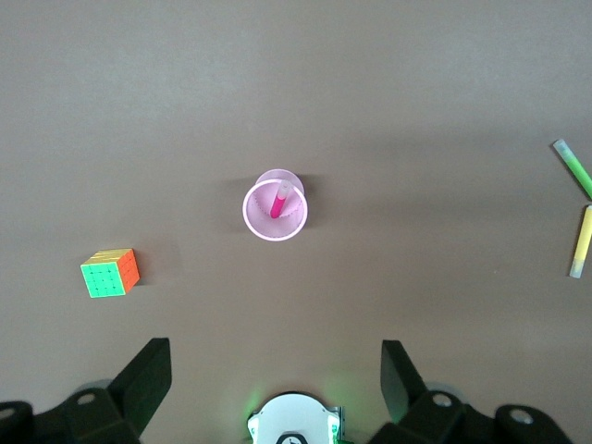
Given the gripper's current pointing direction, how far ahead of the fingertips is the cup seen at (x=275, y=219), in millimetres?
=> Around 425 millimetres.
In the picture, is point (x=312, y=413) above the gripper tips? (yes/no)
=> No.
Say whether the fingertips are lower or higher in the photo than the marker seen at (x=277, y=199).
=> Lower.
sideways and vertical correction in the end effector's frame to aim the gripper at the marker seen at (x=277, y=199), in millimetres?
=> Left: 22 millimetres and up: 69 millimetres.
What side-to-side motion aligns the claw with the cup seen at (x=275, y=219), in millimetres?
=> Left: 29 millimetres.
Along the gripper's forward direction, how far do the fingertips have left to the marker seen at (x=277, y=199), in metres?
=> Around 0.373 metres.
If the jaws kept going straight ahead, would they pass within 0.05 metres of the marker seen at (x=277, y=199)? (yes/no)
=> No.
